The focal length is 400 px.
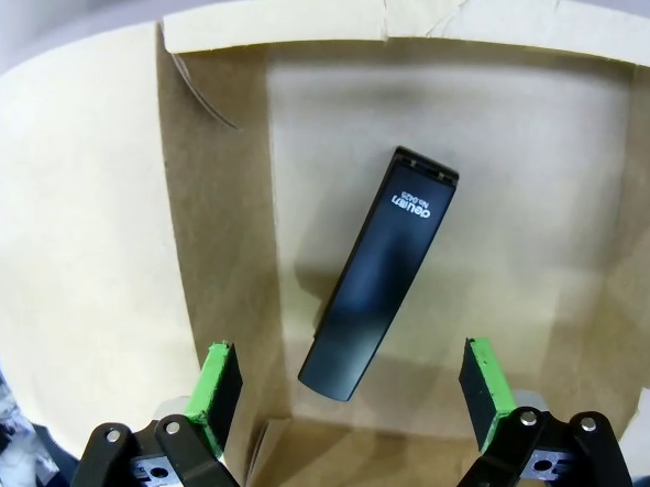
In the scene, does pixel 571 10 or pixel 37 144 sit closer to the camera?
pixel 571 10

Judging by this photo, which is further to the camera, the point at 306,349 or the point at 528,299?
the point at 306,349

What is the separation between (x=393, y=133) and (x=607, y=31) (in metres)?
0.12

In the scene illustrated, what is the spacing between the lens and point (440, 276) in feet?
0.67

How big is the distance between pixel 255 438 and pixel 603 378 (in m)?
0.19

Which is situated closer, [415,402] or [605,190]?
[605,190]

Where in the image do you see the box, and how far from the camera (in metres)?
[549,177], 0.171 metres

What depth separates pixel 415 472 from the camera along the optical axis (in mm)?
216

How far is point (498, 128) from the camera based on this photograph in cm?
17.1

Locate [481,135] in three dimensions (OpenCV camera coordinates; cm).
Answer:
(7.3, -5.1, 17.5)

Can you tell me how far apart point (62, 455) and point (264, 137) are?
183.4 cm

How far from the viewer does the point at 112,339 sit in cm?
16.4

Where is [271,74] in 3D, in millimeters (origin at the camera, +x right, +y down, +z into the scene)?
(-27, -85, 188)

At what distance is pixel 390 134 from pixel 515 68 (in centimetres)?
6.8

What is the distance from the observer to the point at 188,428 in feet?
0.32

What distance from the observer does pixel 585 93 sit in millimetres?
152

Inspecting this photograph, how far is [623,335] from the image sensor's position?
14.5 centimetres

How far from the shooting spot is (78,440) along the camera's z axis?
0.689 ft

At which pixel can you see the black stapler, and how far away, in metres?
[378, 277], 0.167 metres
